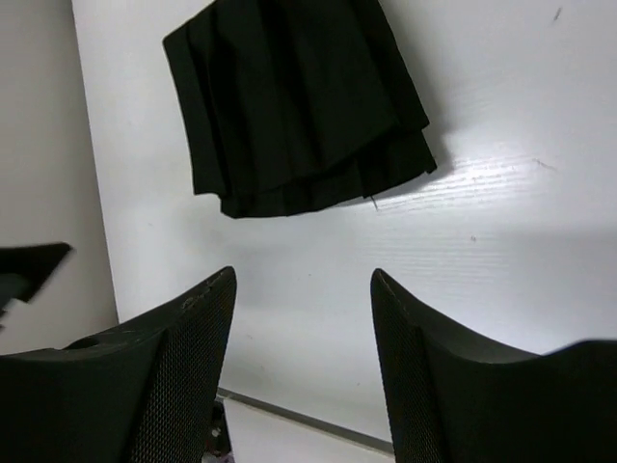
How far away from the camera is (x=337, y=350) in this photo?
1.302 ft

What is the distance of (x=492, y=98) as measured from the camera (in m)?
0.277

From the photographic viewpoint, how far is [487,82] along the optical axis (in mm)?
278

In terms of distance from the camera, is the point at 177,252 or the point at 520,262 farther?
the point at 177,252

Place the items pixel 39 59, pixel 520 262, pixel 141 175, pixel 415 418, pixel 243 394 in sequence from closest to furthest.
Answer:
pixel 415 418 → pixel 520 262 → pixel 243 394 → pixel 141 175 → pixel 39 59

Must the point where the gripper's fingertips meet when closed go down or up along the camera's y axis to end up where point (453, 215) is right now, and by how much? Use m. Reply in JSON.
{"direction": "up", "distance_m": 0.030}

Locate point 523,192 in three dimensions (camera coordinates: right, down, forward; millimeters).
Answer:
(150, -26, 273)

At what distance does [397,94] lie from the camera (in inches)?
11.04

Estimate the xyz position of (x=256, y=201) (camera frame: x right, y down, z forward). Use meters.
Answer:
(-0.065, -0.030, 0.420)

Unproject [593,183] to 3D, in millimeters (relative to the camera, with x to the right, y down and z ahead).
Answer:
(183, -30, 248)

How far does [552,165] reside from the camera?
26.0 cm

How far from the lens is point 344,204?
37.0 centimetres

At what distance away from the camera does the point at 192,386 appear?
0.101 m

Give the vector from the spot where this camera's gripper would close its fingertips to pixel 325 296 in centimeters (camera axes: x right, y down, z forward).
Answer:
(1.6, 5.2, 24.9)

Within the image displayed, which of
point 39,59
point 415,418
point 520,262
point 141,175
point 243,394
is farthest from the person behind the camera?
point 39,59

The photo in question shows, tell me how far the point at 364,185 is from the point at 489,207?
3.78 inches

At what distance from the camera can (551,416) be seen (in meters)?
0.040

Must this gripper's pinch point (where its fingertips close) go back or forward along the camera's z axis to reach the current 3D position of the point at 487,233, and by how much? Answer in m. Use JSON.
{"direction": "forward", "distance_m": 0.143}

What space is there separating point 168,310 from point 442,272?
262 mm

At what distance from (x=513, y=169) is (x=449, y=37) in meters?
0.113

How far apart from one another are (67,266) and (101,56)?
1.293ft

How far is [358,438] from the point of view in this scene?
0.391 meters

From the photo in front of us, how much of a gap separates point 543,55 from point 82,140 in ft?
2.635

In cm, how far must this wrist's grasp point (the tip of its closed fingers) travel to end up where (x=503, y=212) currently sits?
20.1

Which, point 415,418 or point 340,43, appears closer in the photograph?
point 415,418

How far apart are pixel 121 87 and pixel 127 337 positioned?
2.107 ft

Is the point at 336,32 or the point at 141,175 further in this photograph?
the point at 141,175
